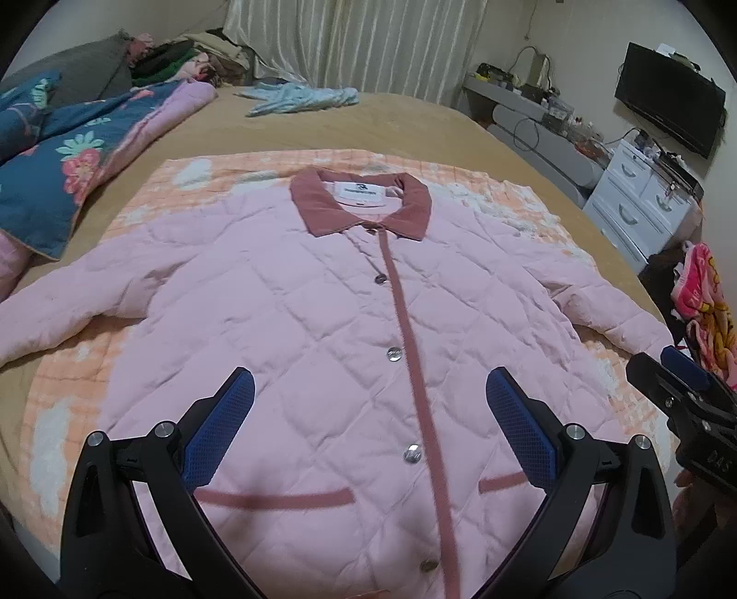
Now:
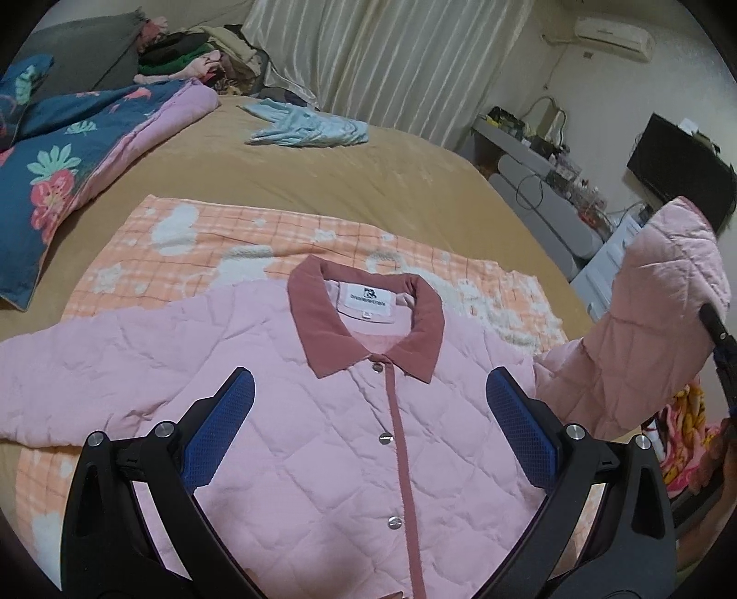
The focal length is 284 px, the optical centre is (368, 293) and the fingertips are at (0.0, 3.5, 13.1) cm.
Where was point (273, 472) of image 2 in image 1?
[272, 307]
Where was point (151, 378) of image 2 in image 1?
[172, 253]
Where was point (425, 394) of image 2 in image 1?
[418, 250]
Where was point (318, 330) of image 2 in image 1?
[316, 207]
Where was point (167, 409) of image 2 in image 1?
[184, 270]
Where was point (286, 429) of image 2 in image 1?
[286, 274]
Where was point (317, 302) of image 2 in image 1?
[314, 189]
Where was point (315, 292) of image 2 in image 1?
[312, 184]
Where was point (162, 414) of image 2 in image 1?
[178, 275]
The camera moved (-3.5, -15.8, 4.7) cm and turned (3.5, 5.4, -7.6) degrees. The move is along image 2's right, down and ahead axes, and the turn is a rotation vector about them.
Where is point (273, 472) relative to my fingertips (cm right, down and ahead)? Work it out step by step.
In image 1: (272, 307)
Lens distortion: too large to triangulate
Depth ≈ 22.0 cm
Right of the camera ≈ -9.0 cm
Down from the camera ≈ 17.1 cm
Offset = (right, down, depth) - fingertips = (-9.0, 17.1, 22.0) - (0.0, 3.5, 13.1) = (-9.0, 13.6, 8.9) cm
Is that point where the fingertips would close? no
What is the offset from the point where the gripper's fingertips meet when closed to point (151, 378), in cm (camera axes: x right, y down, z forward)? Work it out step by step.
In image 1: (172, 253)
Lens distortion: too large to triangulate
Depth ≈ 22.5 cm
Right of the camera ≈ -22.9 cm
Down from the camera ≈ 9.1 cm
Offset = (right, down, depth) - fingertips = (-22.9, 9.1, 22.5) - (0.0, 3.5, 13.1) = (-22.9, 5.6, 9.4) cm
Is that point where the fingertips would close? no
